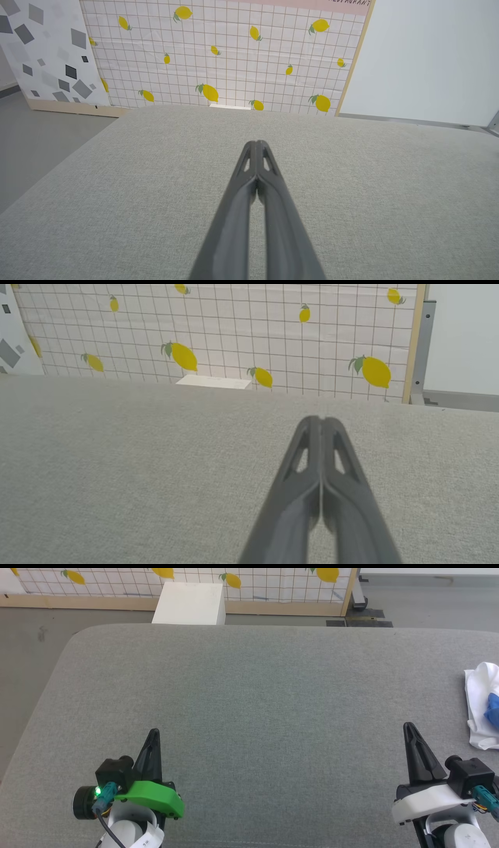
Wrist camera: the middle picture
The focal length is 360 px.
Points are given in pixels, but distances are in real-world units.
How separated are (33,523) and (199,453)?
0.151 m

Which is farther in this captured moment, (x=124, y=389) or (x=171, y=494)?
(x=124, y=389)

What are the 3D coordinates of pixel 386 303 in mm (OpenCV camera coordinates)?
(342, -299, 833)

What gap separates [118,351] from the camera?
3.959 feet

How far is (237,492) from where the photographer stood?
337 mm

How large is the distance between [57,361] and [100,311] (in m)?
0.292

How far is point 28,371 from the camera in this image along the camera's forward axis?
1396 mm

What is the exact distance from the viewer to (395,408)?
0.458 m

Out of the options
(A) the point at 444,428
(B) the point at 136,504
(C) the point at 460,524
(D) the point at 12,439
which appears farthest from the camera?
(D) the point at 12,439

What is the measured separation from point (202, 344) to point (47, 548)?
0.837m

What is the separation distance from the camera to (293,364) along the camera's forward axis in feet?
3.313

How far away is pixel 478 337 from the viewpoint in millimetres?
906

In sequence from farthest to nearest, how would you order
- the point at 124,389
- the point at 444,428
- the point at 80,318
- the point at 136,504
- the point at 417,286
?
1. the point at 80,318
2. the point at 417,286
3. the point at 124,389
4. the point at 444,428
5. the point at 136,504

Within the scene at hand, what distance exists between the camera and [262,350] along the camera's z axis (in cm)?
102.4

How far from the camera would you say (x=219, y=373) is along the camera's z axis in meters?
1.115

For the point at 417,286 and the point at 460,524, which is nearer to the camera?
the point at 460,524

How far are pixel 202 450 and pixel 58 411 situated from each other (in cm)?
24.0

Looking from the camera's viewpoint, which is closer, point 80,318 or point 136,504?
point 136,504

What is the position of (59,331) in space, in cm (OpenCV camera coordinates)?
(-61.0, -30.2, 124.5)

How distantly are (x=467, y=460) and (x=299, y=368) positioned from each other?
27.47 inches

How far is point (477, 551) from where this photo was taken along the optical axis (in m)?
0.256

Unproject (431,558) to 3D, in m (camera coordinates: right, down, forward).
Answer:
(0.135, 0.101, 0.256)

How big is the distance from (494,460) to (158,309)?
97.1 centimetres
